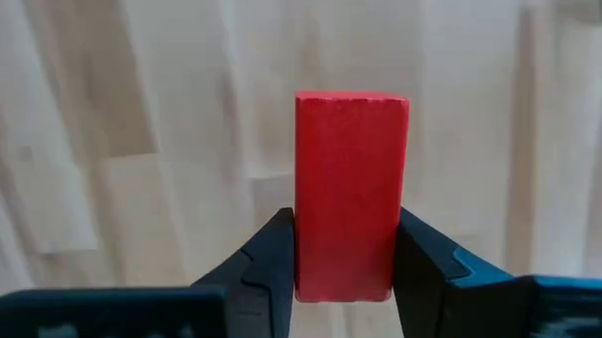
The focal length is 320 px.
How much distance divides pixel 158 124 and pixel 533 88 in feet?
0.610

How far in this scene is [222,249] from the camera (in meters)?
0.181

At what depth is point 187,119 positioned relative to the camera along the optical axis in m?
0.161

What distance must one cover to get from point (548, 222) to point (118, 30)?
0.242 metres

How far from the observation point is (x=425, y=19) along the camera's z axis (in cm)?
14.7

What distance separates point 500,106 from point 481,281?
12.8 cm

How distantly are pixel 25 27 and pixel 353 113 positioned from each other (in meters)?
0.165

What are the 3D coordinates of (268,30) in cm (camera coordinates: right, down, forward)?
(-1.5, -6.4, 14.9)

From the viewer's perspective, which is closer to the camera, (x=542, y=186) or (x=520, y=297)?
(x=520, y=297)

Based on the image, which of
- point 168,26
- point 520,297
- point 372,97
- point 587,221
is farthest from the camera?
point 587,221

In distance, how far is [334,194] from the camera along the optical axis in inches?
3.42

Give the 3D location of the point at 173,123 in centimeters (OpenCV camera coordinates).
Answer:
(-6.3, -2.3, 16.2)

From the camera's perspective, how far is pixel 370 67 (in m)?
0.153

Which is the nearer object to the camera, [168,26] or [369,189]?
[369,189]

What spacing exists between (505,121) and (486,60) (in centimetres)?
3.2

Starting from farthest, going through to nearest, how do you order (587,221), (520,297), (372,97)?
1. (587,221)
2. (372,97)
3. (520,297)

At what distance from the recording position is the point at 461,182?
6.64 inches

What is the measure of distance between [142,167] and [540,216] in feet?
0.706

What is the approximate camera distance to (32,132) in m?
0.164

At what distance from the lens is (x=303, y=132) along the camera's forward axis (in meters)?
0.083

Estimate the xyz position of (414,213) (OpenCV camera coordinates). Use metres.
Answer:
(0.061, 0.024, 0.174)

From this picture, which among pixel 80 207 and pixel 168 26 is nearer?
pixel 168 26

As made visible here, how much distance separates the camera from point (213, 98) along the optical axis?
0.519 feet
